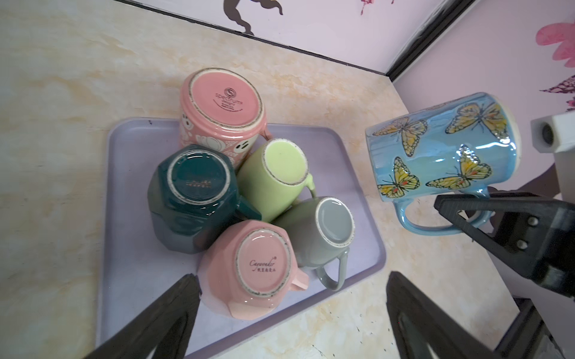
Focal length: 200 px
**Would you say the pink faceted mug at (248, 272) is left or right of the gripper?
A) right
B) left**
B

**Fingertips to the green mug at (274, 175): how far?
A) 2.8 inches
B) 4.8 inches**
B

**How far forward until the jaws are level with the pink faceted mug at (248, 272)?
A) 5.4 inches
B) 2.9 inches
C) 1.6 inches
D) 0.8 inches**
C

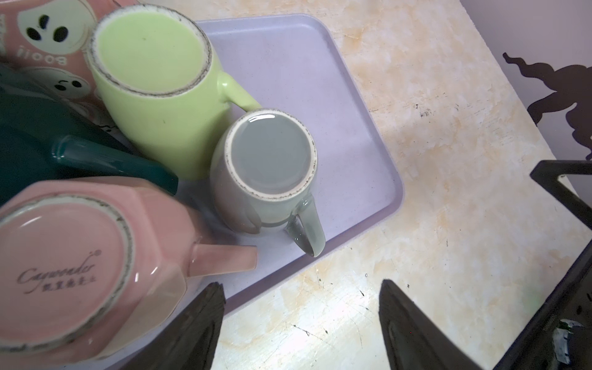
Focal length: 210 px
**Would you say the pale pink mug at (103, 245) is left or right of the gripper?
A) right
B) left**
B

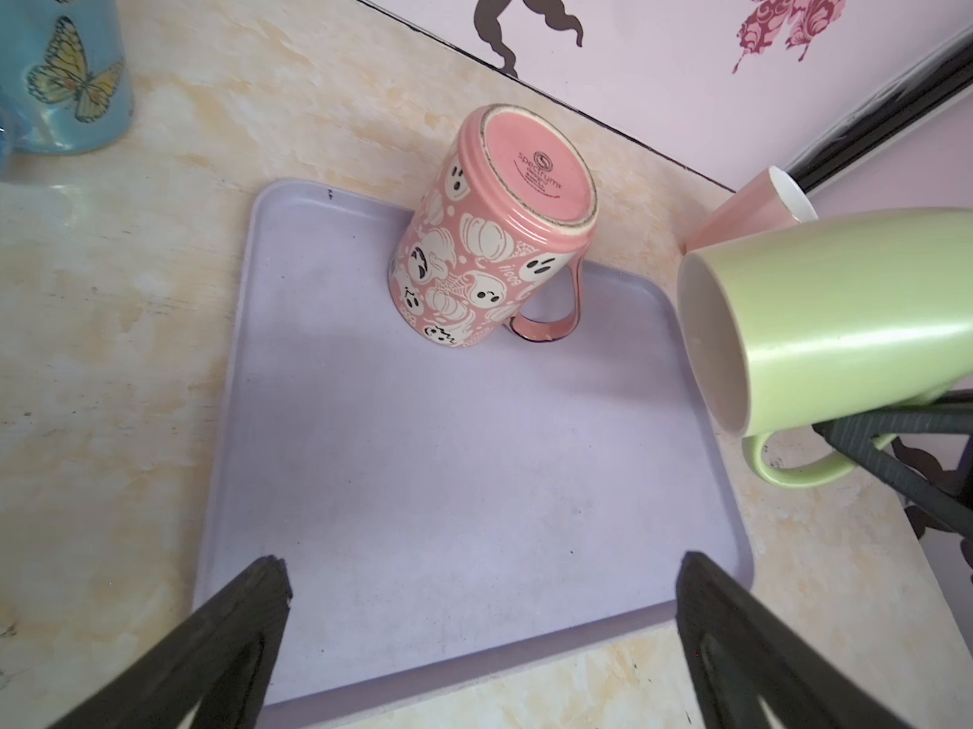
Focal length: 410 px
**Would you say the pale green ceramic mug at (838, 317) is left or right of the gripper?
A) right
B) left**
A

